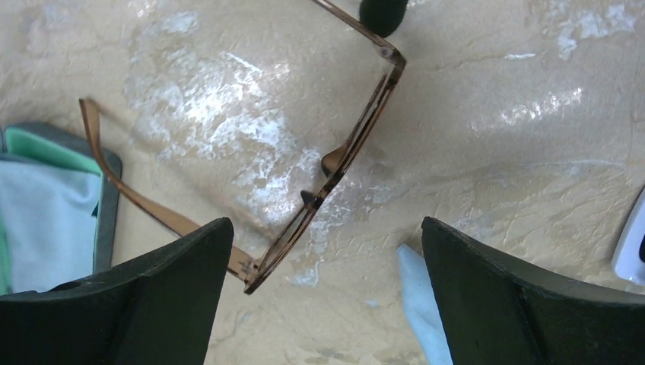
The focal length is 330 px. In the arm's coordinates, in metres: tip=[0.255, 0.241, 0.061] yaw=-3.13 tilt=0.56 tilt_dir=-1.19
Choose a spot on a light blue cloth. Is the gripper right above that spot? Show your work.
Light blue cloth: pixel (420, 303)
Spot straight below the gripper: (344, 206)
Gap right in the picture ≈ 0.046 m
Gap up in the picture ≈ -0.045 m
Picture right, in the arm's axes = (cos(yaw), sin(yaw)) = (cos(-3.13), sin(-3.13)) = (-1.000, -0.012)
Picture up, in the arm's axes = (-sin(yaw), cos(yaw)) = (0.012, -1.000)
Move = gap right * picture right + gap up * picture up = 0.046 * (-1.000, -0.012) + (-0.045) * (0.012, -1.000) = (-0.047, 0.044) m
Target = tip + move = (0.255, 0.241) + (-0.047, 0.044) = (0.208, 0.285) m
Distance to move = sqrt((-0.047)^2 + 0.044^2) = 0.064 m
Lined up (within 0.02 m)? 0.064 >= 0.02, so no
